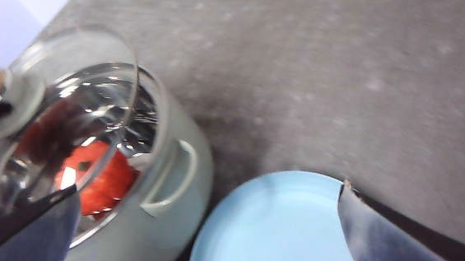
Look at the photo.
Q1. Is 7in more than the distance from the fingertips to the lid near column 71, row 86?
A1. no

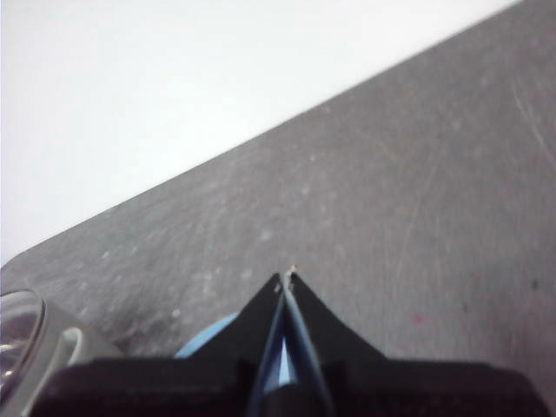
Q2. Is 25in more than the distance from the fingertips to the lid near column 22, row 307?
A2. yes

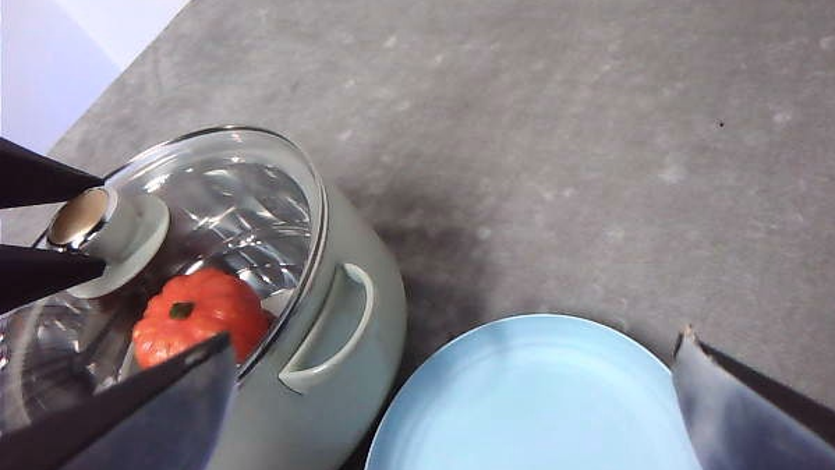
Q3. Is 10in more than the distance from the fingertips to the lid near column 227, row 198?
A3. no

